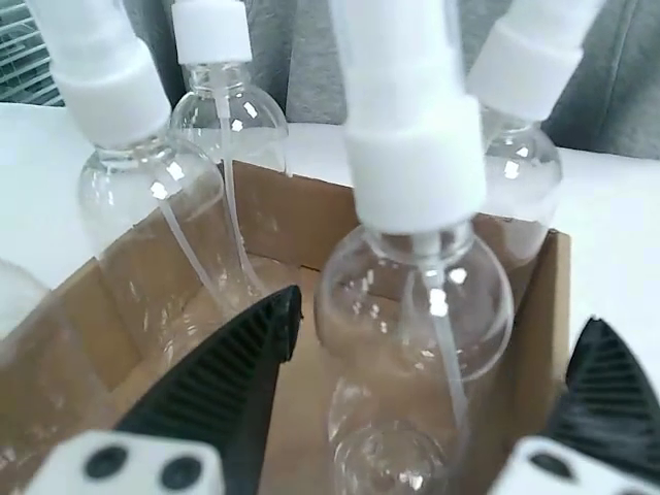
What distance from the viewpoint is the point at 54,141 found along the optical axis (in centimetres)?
35.3

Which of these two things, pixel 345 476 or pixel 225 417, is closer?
pixel 225 417

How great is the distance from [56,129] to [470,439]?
1.245ft

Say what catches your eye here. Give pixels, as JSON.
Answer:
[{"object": "spray-topped bottle", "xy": [413, 279]}]

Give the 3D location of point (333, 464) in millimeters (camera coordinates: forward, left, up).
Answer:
(155, 2, -72)

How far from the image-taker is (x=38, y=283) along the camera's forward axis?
23.1 cm

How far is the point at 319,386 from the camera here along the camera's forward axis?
17.7 cm

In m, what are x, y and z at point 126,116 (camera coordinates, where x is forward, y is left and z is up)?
(0.115, 0.053, 0.033)

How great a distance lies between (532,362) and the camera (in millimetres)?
147

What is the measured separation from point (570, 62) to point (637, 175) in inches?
8.48

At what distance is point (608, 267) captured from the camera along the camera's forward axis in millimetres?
226

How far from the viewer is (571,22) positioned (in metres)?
0.10

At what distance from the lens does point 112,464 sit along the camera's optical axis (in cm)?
7.1

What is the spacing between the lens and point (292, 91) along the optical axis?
326mm

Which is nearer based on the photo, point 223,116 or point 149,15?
point 223,116

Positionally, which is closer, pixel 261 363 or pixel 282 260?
pixel 261 363

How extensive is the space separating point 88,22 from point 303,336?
13.5 centimetres
